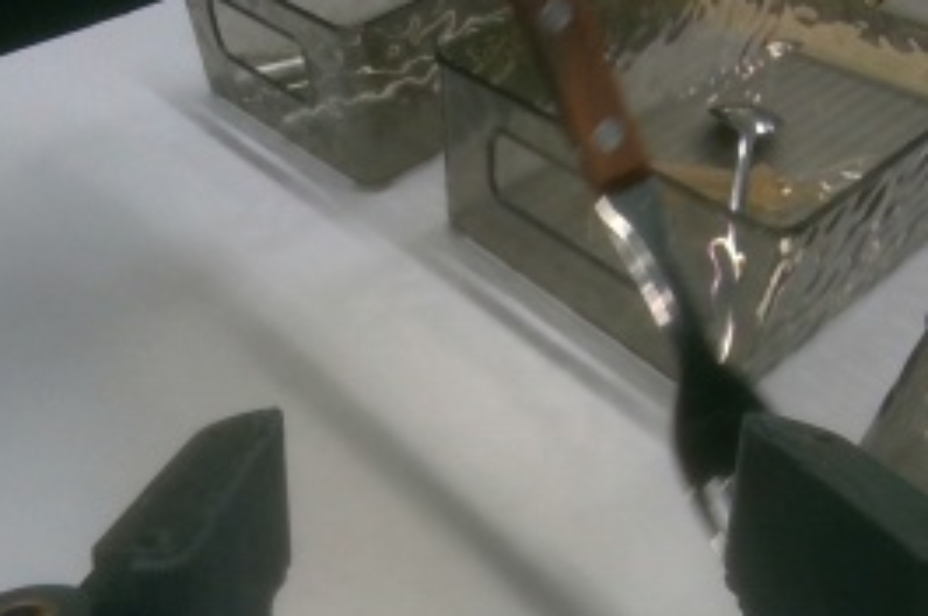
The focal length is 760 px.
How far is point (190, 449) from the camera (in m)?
0.089
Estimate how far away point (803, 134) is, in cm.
37.0
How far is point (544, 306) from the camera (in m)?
0.303
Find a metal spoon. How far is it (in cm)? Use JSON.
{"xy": [747, 120], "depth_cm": 35.1}
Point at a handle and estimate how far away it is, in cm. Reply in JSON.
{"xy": [586, 120], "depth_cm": 15.3}
